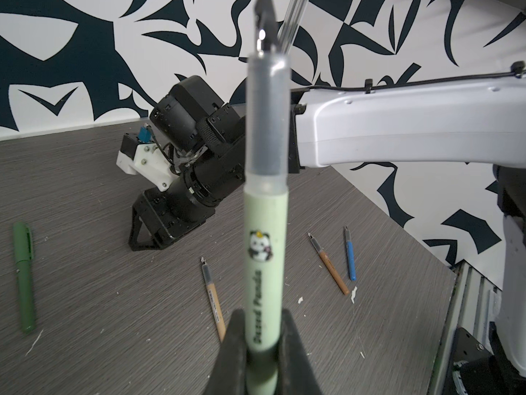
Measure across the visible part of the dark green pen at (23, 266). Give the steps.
True span: about 13.5 cm
Edges: (21, 222), (28, 332)
Span in the image = sqrt((28 - 21)^2 + (332 - 222)^2) = 110 px
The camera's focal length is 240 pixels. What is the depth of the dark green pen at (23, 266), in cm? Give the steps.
Distance = focal length * true span / span in the image = 240 * 13.5 / 110 = 29.5 cm
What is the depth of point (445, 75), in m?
0.535
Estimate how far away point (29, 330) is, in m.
0.263
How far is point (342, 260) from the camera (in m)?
0.482
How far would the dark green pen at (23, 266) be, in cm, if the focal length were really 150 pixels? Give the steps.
Distance = focal length * true span / span in the image = 150 * 13.5 / 110 = 18.4 cm
